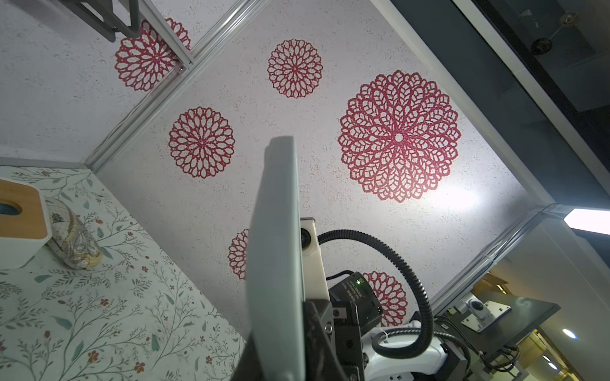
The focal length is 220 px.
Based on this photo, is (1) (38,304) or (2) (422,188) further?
(2) (422,188)

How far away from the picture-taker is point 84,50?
1.314 ft

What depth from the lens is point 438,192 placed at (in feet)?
2.43

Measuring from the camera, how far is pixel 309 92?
0.69 m

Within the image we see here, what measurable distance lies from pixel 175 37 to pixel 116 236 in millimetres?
480

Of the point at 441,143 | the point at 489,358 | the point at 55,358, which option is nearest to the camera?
the point at 55,358

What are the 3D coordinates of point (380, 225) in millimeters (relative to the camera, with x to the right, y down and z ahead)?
(239, 105, 731)

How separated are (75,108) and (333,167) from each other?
68.3 centimetres

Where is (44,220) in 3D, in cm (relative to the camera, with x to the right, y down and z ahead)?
(-42.9, 4.6, 32.3)

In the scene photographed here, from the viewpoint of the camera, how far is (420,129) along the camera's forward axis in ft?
2.37

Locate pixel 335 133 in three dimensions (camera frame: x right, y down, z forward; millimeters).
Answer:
(92, -168, 701)

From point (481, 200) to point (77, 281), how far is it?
1.06m

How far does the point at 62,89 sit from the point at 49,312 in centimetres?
41.7

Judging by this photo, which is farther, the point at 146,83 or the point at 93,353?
the point at 146,83

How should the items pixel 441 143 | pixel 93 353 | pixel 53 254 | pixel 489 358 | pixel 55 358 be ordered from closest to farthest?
pixel 55 358
pixel 93 353
pixel 53 254
pixel 489 358
pixel 441 143

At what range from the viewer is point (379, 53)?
69.8 centimetres

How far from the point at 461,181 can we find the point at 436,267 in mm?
273

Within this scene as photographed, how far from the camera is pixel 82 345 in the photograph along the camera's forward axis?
306 mm

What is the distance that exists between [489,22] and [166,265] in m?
2.21

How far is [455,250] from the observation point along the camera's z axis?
75.6 cm

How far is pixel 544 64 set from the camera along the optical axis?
1.67 m

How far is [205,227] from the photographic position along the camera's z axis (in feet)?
2.24

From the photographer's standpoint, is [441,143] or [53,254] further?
[441,143]
